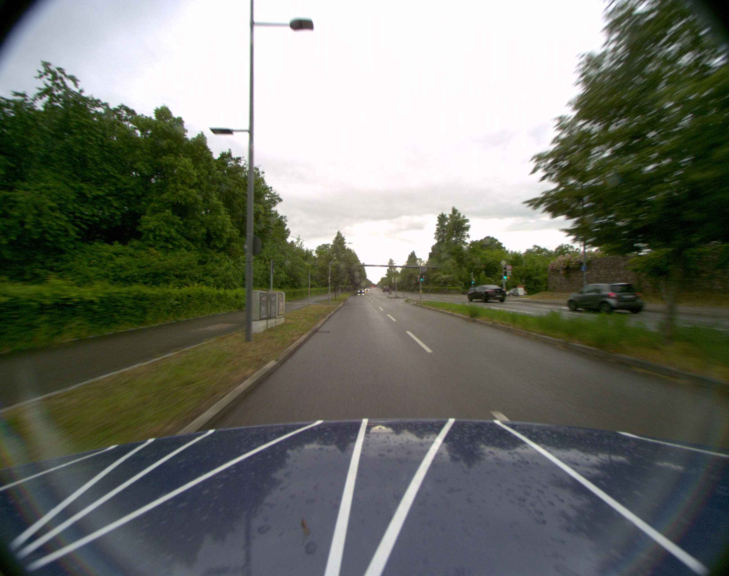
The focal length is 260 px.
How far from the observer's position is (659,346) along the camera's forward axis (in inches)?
205

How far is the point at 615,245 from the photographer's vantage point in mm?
5084

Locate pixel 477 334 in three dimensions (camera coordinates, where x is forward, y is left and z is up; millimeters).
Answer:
(8787, -3832, -1510)

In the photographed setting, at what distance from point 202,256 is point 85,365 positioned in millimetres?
15579

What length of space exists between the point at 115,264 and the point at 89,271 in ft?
3.69

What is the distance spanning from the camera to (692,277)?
15695mm

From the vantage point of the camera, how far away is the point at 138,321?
9.39 meters

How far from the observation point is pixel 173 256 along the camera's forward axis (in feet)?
55.8

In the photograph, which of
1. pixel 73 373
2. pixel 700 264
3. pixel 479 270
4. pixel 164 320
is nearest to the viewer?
pixel 73 373

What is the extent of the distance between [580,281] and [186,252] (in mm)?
33013

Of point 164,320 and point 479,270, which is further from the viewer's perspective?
point 479,270

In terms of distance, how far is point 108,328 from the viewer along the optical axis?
26.9 feet

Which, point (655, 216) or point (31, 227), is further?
point (31, 227)

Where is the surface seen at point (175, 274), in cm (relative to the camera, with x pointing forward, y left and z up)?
(1554, 1155, 97)

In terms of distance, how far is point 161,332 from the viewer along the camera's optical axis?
30.2ft

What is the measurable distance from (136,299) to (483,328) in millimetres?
12862

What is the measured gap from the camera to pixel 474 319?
37.4 feet

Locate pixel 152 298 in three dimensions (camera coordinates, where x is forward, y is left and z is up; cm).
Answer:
(981, 820, -30)

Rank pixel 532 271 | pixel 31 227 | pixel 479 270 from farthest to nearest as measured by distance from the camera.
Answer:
pixel 479 270 > pixel 532 271 > pixel 31 227

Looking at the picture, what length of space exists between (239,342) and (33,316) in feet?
15.6

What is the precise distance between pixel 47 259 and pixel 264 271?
13236 millimetres

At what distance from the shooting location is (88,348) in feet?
21.9

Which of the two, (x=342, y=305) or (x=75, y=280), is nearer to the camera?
(x=75, y=280)
